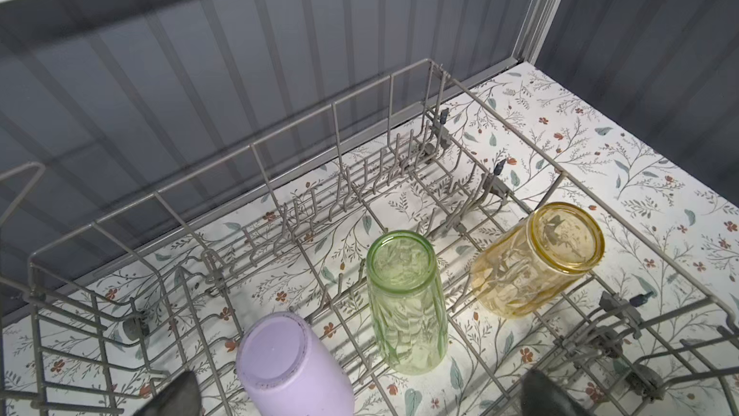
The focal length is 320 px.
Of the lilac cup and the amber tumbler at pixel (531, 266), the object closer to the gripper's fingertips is the lilac cup.
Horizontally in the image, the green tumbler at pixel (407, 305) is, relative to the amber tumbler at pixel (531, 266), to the left.
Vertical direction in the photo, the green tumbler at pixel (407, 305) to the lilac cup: down.
